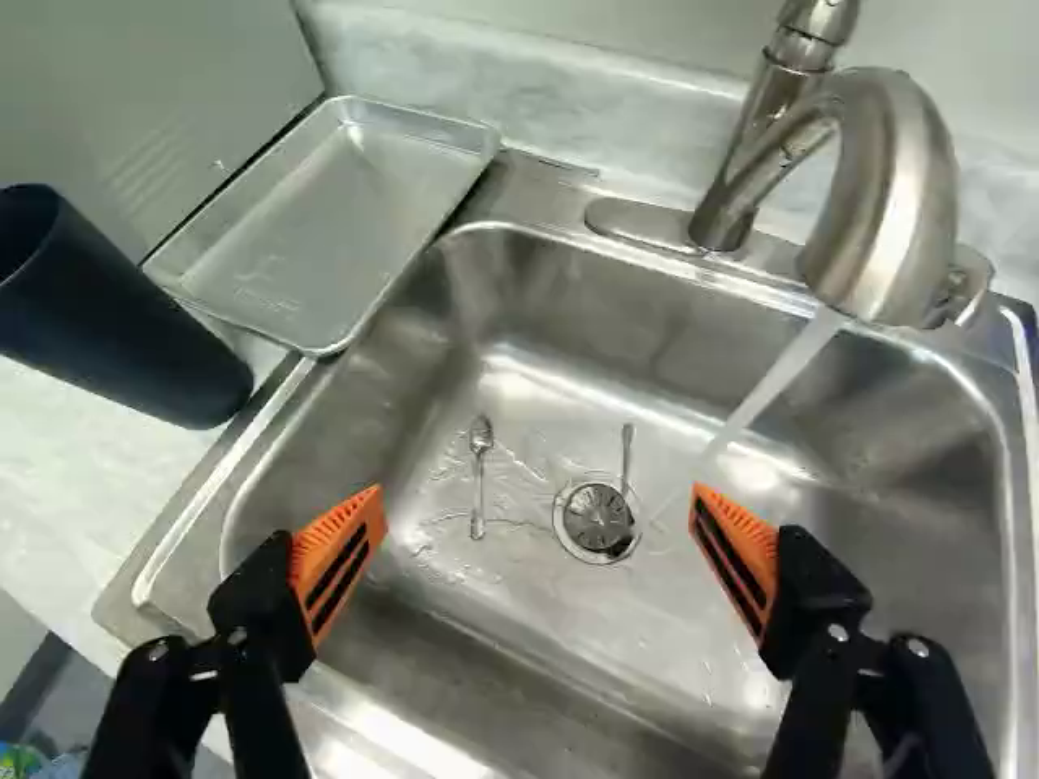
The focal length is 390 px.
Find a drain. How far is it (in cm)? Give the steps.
Pixel: (593, 520)
Edge pixels: (581, 484), (607, 562)
Apparent size = sqrt((607 - 581)^2 + (562 - 484)^2) = 82 px
True size ≈ 9.9 cm
Distance = focal length * true size / apparent size = 390 * 9.9 / 82 = 47.1 cm
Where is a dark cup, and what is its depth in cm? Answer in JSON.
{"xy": [135, 357], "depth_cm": 22.9}
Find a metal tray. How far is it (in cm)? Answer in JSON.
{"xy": [294, 252], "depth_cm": 38.7}
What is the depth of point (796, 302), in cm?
35.4
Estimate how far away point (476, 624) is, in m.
0.436
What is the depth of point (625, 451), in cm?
51.1
